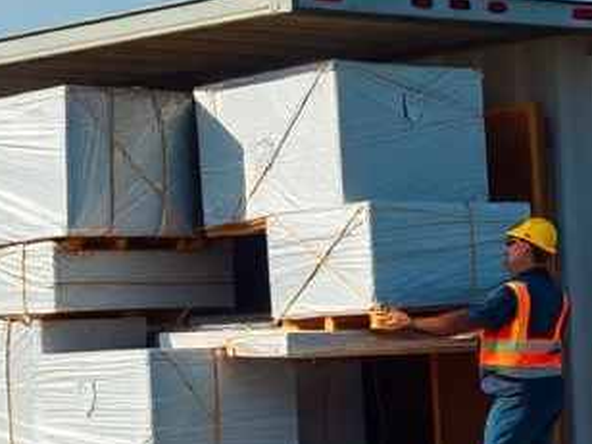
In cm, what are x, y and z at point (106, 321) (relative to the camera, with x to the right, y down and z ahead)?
(-108, 57, 1273)

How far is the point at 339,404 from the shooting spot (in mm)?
12815

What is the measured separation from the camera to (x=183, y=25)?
37.4 feet

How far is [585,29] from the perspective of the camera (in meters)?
11.8

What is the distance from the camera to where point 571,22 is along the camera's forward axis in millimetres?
11720

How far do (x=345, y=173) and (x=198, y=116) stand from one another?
1.35 meters

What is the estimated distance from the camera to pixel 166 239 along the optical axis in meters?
12.8

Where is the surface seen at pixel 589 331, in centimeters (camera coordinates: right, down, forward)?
(157, 59, 1195)

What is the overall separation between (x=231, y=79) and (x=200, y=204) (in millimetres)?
737

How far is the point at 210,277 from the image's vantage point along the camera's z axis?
42.9 ft

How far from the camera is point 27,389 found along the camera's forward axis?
12776mm

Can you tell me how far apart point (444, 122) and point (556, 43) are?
86 cm

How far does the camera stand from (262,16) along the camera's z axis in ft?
36.2

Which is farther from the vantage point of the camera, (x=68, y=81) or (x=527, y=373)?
(x=68, y=81)

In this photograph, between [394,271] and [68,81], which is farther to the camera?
[68,81]

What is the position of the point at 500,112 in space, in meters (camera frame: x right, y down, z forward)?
(1.14, -0.61, 12.42)

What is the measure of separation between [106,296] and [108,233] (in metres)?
0.41

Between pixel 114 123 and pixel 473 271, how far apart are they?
2251mm

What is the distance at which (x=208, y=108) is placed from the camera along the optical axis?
40.5ft

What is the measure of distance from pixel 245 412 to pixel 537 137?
2205mm

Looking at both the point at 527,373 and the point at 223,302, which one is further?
the point at 223,302
